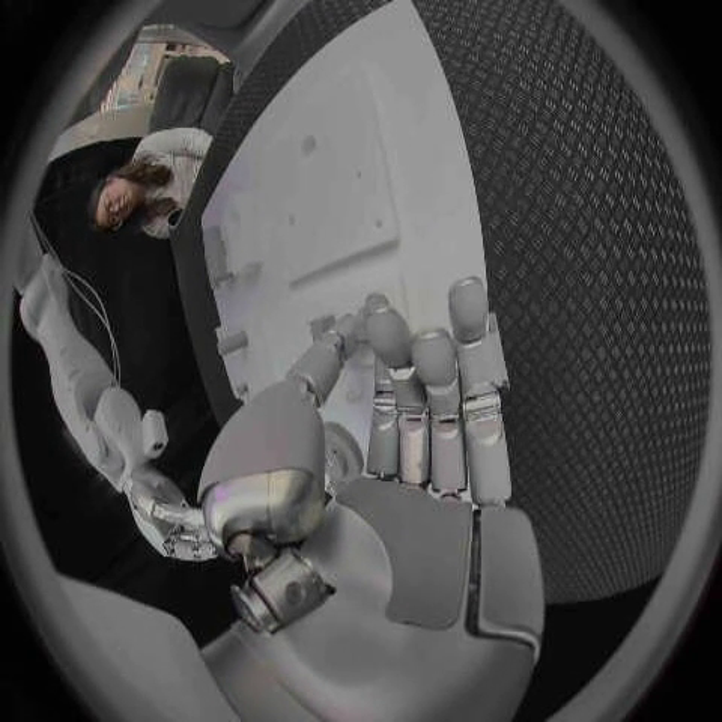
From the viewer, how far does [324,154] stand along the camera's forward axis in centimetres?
12.1

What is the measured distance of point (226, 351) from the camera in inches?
8.20

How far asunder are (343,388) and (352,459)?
0.188 feet

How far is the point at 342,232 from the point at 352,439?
0.477ft

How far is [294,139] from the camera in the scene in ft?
0.427

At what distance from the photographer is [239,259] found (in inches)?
7.54

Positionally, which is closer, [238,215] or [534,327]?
[534,327]

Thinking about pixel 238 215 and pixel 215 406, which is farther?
pixel 215 406

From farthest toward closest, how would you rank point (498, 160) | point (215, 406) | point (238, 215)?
point (215, 406) > point (238, 215) > point (498, 160)

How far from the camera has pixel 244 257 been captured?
7.39 inches

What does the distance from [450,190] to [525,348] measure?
0.290 ft

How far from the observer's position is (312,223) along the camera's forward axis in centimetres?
14.3

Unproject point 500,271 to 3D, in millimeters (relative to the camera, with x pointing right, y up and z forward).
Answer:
(79, 42, 98)

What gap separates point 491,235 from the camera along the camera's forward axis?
0.313ft

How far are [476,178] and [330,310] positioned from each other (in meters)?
0.128

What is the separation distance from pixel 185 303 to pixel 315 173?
551mm

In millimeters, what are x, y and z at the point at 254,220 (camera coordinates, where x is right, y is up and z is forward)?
(-115, 119, 178)

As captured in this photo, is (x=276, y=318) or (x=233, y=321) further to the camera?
(x=233, y=321)

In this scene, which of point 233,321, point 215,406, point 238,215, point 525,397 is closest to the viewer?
point 525,397

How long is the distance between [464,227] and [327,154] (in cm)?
10.7

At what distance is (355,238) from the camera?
5.05 inches

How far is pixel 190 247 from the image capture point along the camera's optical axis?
334mm

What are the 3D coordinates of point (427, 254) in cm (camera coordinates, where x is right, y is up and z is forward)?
(4.0, 5.2, 11.6)
